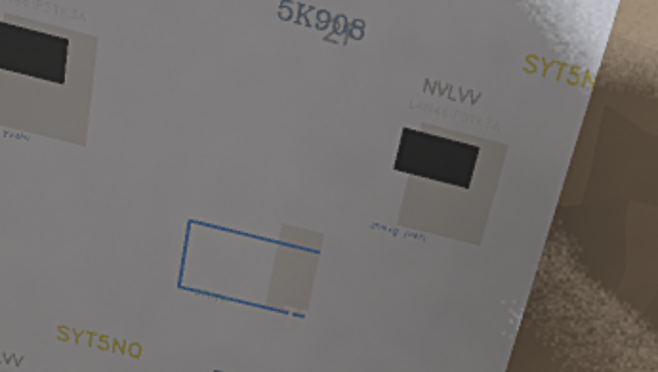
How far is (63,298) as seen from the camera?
0.15 meters

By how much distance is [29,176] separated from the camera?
5.73 inches

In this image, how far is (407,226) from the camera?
13.9cm

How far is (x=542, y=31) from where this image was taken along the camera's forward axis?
128 millimetres

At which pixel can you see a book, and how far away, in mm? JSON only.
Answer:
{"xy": [105, 220], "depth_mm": 146}

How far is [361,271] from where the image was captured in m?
0.14
